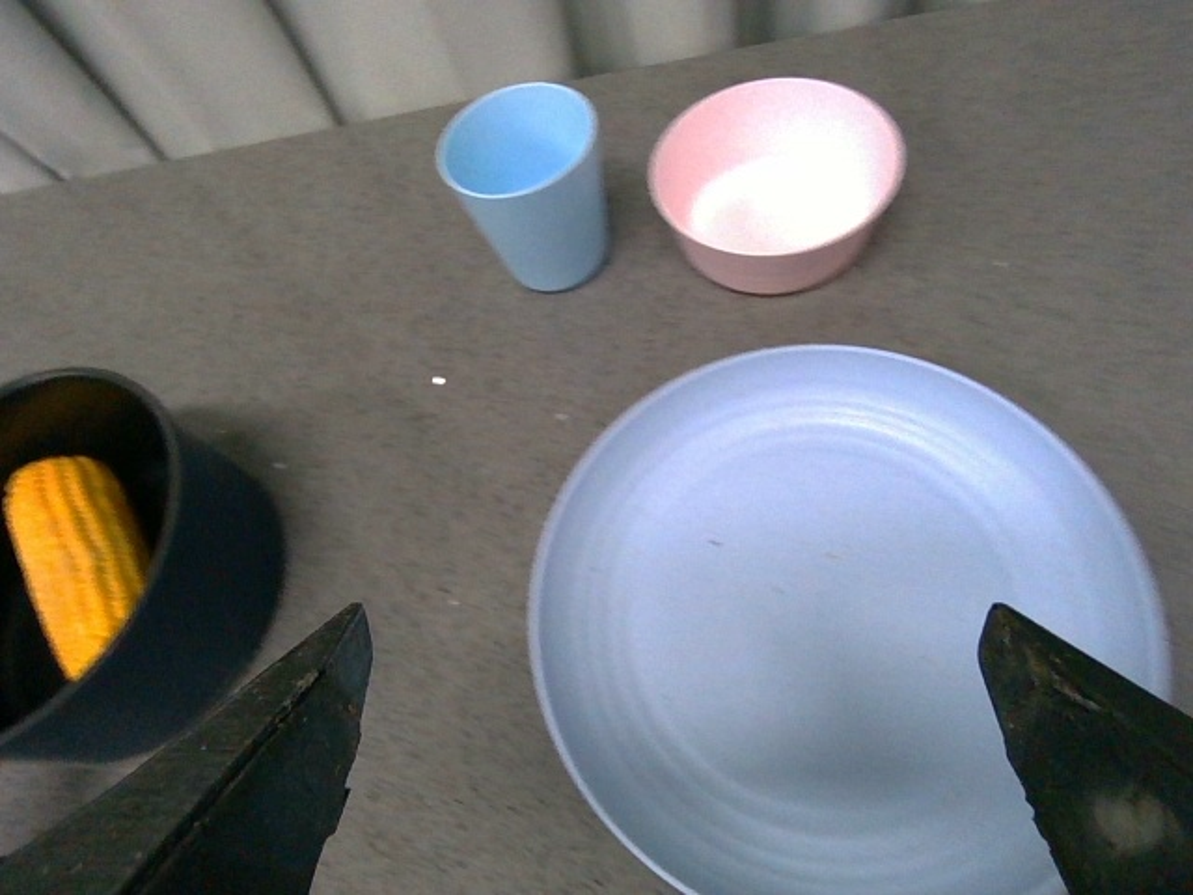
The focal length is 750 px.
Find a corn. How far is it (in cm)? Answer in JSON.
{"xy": [68, 513], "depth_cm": 34.9}
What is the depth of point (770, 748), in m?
0.27
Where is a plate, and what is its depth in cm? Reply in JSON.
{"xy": [776, 558], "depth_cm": 30.3}
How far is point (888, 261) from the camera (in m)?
0.37
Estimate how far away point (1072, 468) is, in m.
0.28
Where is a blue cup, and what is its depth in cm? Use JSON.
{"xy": [519, 150], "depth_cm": 38.2}
